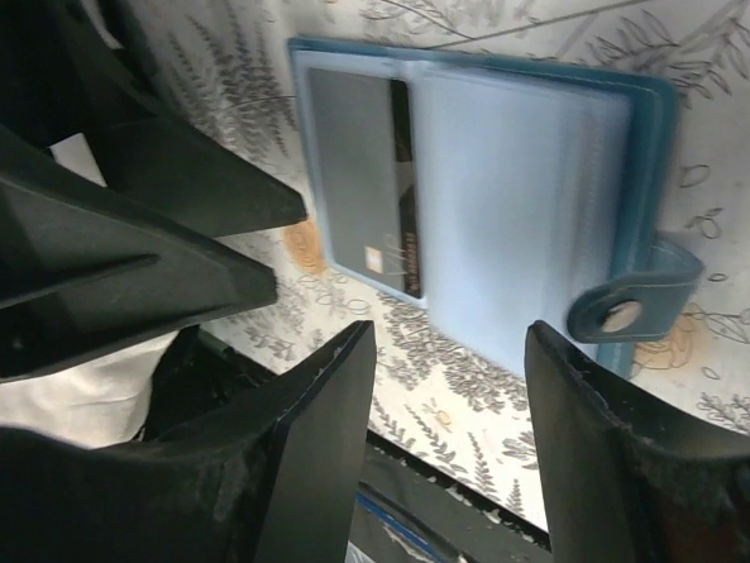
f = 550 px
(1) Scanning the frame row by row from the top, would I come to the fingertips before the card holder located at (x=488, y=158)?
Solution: No.
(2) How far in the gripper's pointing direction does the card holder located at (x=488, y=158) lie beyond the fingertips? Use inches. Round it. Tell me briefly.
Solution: I'd say 2 in.
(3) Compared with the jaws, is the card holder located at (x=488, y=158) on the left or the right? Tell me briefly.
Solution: Right for the card holder located at (x=488, y=158).
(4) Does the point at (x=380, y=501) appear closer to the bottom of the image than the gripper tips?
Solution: Yes.
